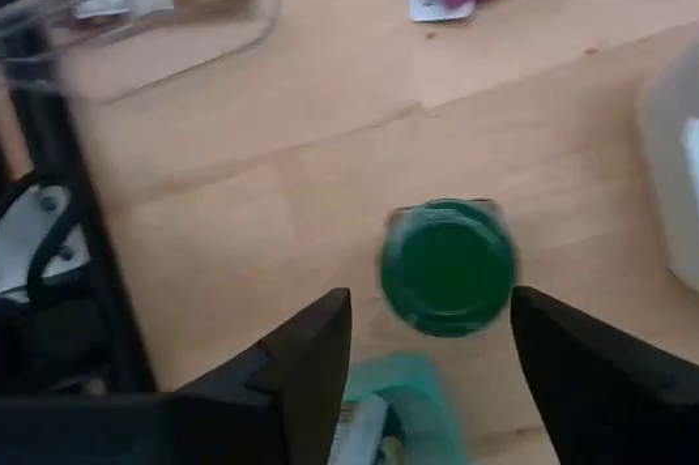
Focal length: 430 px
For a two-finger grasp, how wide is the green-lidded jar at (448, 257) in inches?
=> 1.7
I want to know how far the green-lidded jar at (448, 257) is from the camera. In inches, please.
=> 5.3
